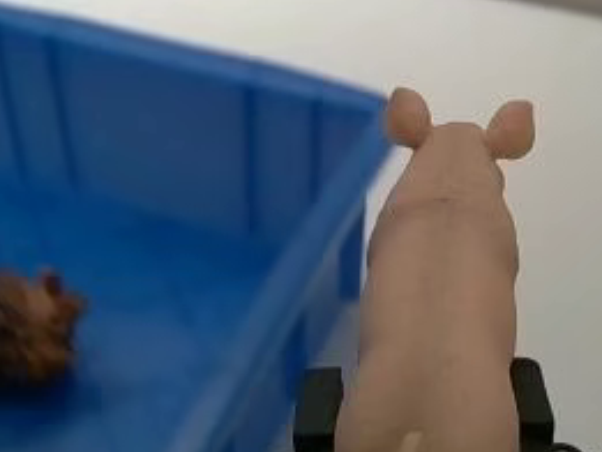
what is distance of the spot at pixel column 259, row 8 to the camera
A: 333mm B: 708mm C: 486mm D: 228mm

C

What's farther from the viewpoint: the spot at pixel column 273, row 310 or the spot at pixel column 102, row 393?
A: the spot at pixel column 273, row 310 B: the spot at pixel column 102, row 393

B

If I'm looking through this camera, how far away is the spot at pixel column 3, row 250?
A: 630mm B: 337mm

B

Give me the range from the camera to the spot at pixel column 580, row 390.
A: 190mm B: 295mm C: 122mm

B

